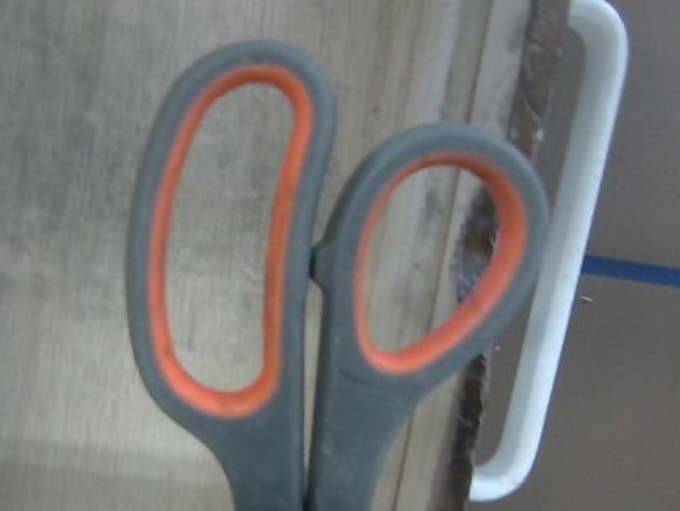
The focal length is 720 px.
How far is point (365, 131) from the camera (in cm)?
25.8
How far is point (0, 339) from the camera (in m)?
0.260
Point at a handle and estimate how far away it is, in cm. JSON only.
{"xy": [593, 19], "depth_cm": 22.1}
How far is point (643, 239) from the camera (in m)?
0.373
